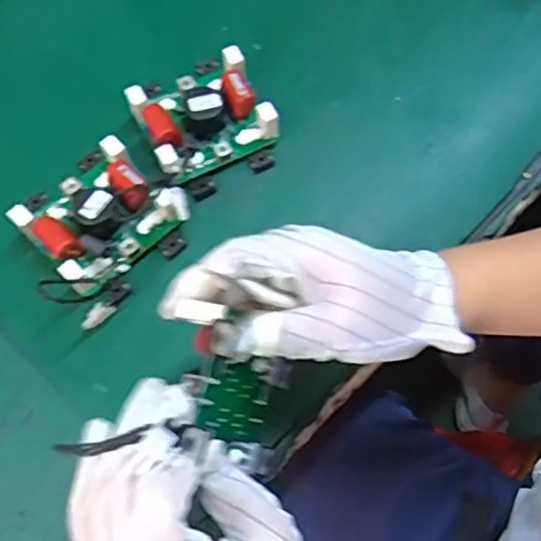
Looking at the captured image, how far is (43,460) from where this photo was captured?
0.40m

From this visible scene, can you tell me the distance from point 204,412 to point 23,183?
0.899ft

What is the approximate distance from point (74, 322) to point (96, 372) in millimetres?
37

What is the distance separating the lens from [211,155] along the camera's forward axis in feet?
1.52

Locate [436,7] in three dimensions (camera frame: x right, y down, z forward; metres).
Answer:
(0.134, -0.212, 0.518)

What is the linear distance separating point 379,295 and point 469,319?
7.6cm

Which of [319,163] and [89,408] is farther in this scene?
[319,163]

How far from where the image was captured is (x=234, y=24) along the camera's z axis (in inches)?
20.33

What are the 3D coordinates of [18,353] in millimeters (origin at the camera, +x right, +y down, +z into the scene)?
(-161, 53, 422)

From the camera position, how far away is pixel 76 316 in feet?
1.41

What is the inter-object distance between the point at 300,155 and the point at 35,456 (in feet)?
0.88

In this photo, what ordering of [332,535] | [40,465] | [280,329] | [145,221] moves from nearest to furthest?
[280,329]
[40,465]
[145,221]
[332,535]

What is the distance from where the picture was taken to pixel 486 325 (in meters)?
0.36

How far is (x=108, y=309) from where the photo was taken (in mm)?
420

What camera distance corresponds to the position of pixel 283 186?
1.533 feet

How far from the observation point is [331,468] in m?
0.50

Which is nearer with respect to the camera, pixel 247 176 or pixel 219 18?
pixel 247 176

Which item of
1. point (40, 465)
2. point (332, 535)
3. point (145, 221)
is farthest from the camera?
point (332, 535)

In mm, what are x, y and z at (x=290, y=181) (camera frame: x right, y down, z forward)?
(15, -65, 469)

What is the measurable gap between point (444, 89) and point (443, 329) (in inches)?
10.17

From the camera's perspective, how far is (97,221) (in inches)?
16.53

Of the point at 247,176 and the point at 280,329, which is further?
the point at 247,176

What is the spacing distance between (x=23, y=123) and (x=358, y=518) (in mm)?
401
